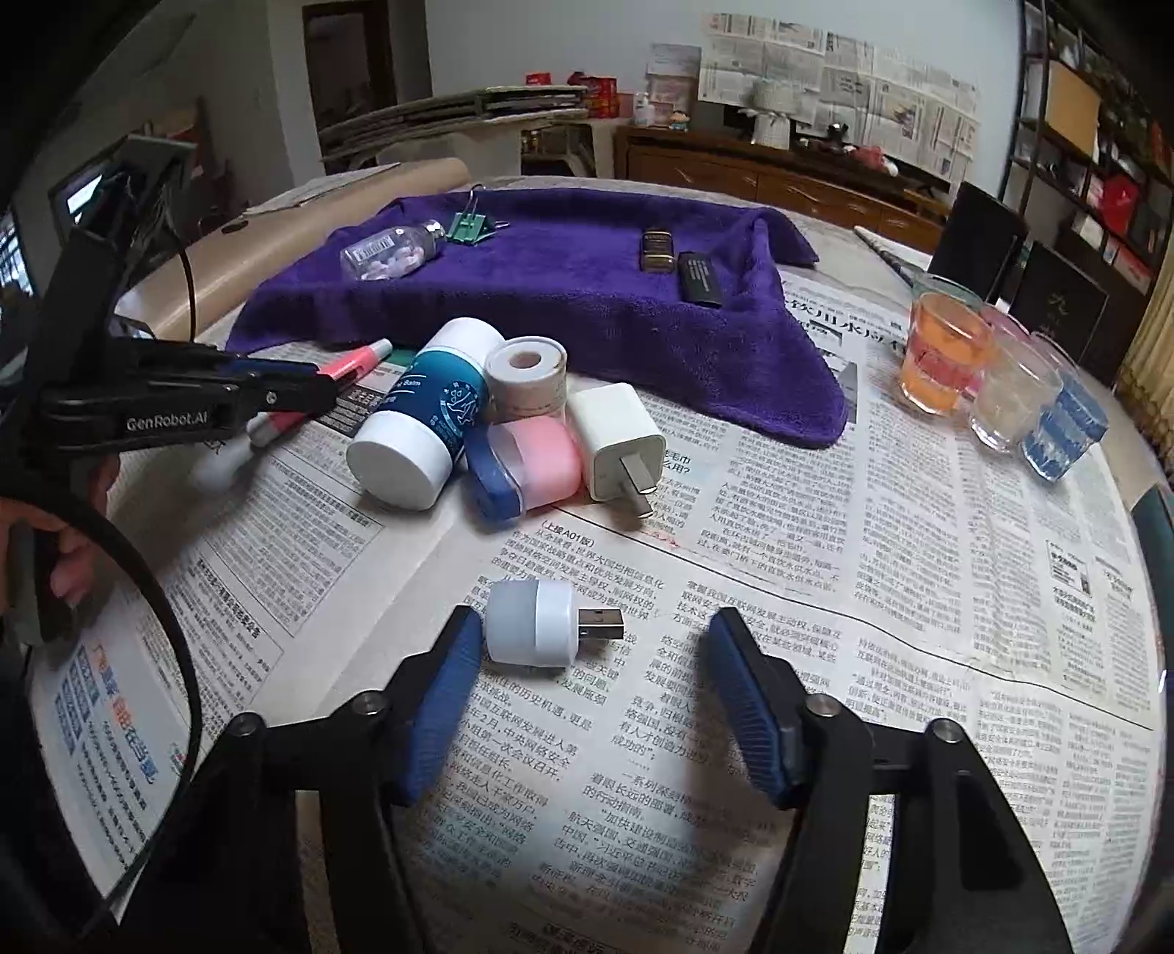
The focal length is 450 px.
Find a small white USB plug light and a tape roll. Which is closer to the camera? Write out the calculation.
Small white USB plug light: at (536, 621), depth ≈ 10.5 cm
Tape roll: at (523, 369), depth ≈ 16.5 cm
Depths: 10.5 < 16.5
Closer: small white USB plug light
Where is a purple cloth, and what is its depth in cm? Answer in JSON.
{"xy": [564, 276], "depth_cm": 26.0}
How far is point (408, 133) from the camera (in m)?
1.035
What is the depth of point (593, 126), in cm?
149.9
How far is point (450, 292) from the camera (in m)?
0.188
